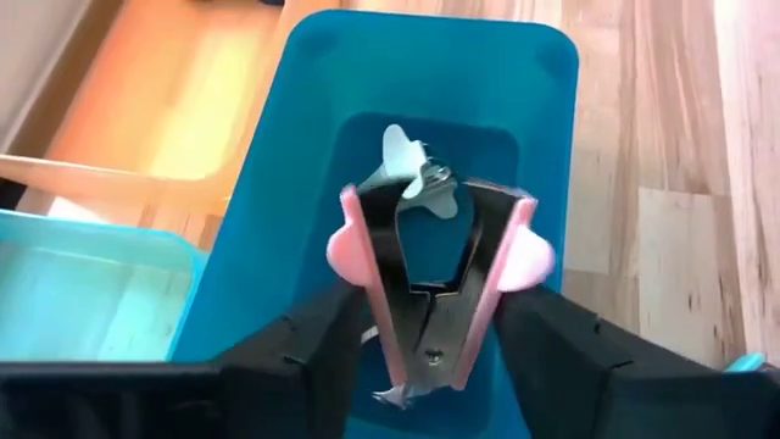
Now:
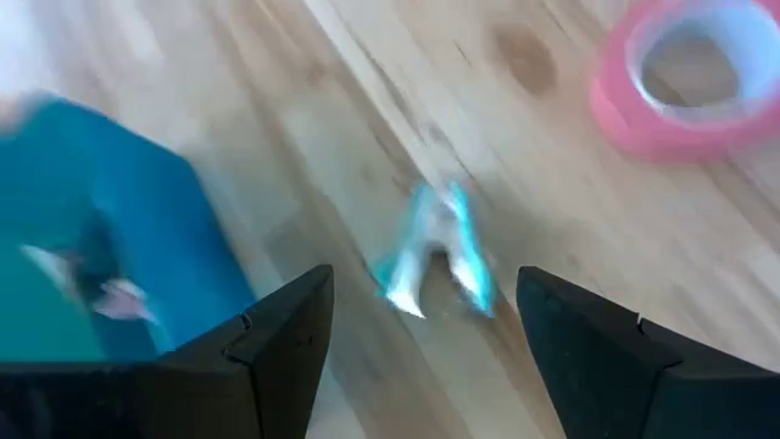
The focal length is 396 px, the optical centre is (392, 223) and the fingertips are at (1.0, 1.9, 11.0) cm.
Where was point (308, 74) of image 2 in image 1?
[689, 182]
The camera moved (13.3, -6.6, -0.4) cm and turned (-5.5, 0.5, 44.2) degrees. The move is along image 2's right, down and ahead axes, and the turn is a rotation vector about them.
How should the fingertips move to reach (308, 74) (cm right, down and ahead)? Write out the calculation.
Same point in image 1: (689, 182)
Lens distortion: small
Without the rotation = (689, 182) rotated by (5.5, -0.5, -44.2) degrees = (565, -56)
Parallax in x = 565 - 308 = 257 px
Pixels from centre = 565 - 392 = 173 px
Depth = (focal length * move right - pixels from centre * move ahead) / parallax = (396 * 13.3 - 173 * (-0.4)) / 257 = (5266.8 - (-69.2)) / 257 = 5336 / 257 = 20.8 cm
Right of the camera = (x - centre x) * depth / focal length = (308 - 392) * 20.8 / 396 = -4.4 cm
Down from the camera = (y - centre y) * depth / focal length = (74 - 223) * 20.8 / 396 = -7.8 cm
Offset = (right, down, depth) - fingertips = (-4.4, -7.8, 20.8) - (1.0, 1.9, 11.0) = (-5.4, -9.7, 9.8) cm
Between the fingers? no
